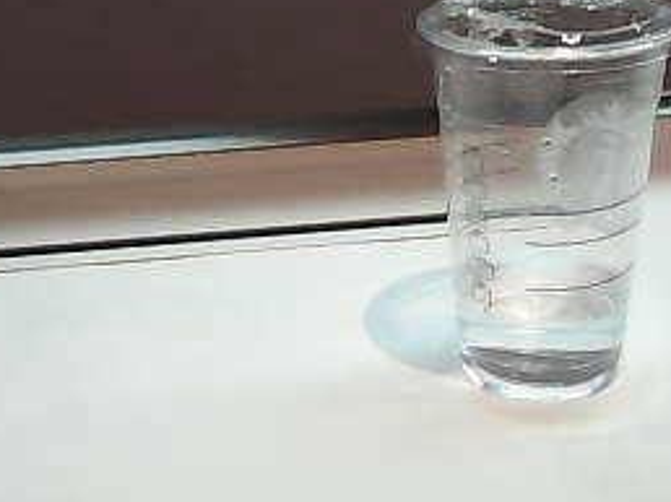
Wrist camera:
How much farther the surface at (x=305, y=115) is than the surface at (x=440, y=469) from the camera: 11.9 in.
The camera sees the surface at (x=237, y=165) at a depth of 28.2 in.
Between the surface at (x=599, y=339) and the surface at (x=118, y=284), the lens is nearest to the surface at (x=599, y=339).
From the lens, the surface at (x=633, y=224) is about 17.8 in away.
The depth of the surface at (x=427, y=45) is 16.6 in.
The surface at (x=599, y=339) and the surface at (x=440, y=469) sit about 3.4 in from each other.
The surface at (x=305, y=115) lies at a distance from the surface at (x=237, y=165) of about 2.1 in.
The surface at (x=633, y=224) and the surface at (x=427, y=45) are 4.2 in apart.
